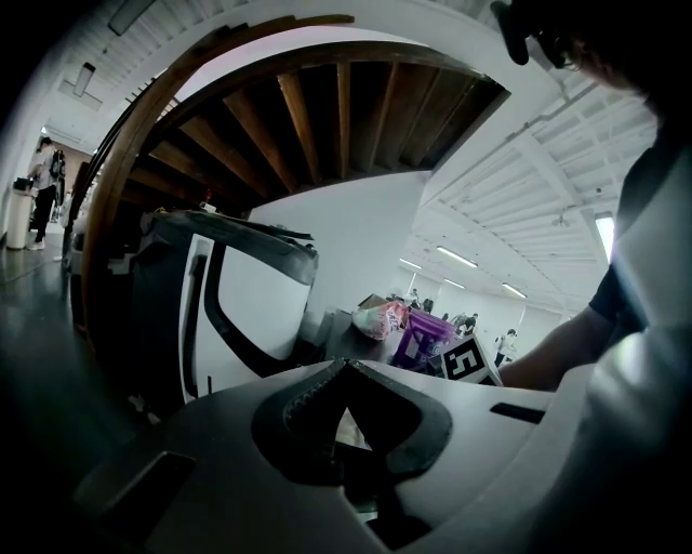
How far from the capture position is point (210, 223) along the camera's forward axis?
395 mm

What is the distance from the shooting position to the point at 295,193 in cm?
159.4

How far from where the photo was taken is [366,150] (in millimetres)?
1219

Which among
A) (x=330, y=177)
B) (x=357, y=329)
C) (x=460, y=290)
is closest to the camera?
(x=357, y=329)

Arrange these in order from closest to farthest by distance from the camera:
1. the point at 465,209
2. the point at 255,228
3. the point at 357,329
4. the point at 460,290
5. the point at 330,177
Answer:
the point at 255,228 → the point at 357,329 → the point at 330,177 → the point at 465,209 → the point at 460,290

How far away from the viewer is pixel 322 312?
1.780 m

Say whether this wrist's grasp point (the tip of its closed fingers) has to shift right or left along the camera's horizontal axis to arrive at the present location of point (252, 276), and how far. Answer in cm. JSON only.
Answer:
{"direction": "left", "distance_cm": 26.4}

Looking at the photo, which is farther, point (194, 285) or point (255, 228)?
point (255, 228)

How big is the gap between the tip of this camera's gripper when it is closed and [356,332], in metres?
0.536

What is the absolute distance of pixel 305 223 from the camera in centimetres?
167.0

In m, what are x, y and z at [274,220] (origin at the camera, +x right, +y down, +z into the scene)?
(-0.765, -0.642, 1.662)

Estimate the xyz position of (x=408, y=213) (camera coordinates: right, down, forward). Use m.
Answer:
(0.720, -0.732, 1.704)

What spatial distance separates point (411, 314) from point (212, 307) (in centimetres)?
61.4

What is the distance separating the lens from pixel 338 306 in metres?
1.779

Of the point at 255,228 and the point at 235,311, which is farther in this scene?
the point at 255,228

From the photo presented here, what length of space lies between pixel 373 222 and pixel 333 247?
0.507 m

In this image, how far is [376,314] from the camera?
62.0 centimetres

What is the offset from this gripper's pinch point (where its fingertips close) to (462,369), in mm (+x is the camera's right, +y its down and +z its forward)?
(145, 64, 59)

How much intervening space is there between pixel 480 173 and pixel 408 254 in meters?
3.403

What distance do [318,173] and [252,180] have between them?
25.02 inches

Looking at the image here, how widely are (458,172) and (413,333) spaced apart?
5.701 ft

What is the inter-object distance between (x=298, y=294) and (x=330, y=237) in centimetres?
126.6

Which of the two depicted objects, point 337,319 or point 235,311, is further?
point 337,319

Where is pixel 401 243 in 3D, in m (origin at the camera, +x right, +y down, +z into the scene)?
(0.639, -0.385, 1.741)

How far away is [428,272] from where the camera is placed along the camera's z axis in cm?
471.4

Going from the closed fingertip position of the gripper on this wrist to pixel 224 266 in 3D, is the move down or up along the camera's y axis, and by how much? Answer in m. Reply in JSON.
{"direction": "up", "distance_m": 0.086}

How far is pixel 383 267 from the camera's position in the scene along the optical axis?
1759 millimetres
